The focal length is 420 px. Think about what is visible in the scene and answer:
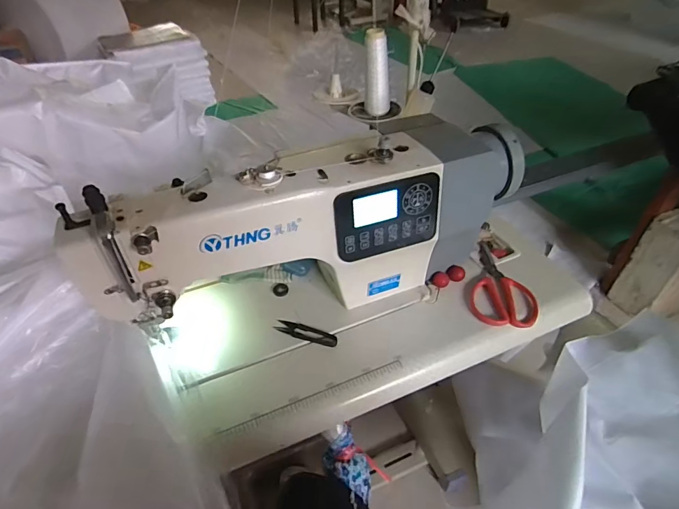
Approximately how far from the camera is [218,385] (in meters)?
0.556

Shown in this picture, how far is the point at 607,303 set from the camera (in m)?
1.652

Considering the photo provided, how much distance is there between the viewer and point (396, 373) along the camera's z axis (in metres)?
0.572

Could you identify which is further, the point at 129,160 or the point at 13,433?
the point at 129,160

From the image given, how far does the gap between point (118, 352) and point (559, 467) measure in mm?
640

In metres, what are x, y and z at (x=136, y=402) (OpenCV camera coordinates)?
(-0.248, 0.181, 0.509)

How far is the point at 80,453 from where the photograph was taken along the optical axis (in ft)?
1.578

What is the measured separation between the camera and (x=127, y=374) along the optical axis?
523 millimetres

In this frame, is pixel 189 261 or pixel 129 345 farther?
pixel 129 345

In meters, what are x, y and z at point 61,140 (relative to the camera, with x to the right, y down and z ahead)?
(-0.600, -0.247, 0.898)

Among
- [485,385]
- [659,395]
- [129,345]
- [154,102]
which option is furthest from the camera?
[154,102]

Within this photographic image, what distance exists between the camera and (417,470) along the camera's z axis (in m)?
1.156

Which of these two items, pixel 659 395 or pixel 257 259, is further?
pixel 659 395

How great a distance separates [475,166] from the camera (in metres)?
0.639

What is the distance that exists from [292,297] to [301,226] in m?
0.192

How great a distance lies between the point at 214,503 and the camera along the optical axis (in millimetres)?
479

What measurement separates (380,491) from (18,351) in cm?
99.7

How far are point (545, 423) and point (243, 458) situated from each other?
1.565 ft

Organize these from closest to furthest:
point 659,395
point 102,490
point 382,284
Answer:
1. point 102,490
2. point 382,284
3. point 659,395

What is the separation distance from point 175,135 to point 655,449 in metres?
1.168

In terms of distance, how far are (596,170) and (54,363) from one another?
1635 millimetres

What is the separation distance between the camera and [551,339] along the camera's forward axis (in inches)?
43.29

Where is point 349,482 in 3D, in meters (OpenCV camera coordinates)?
(0.016, 0.373, 0.681)
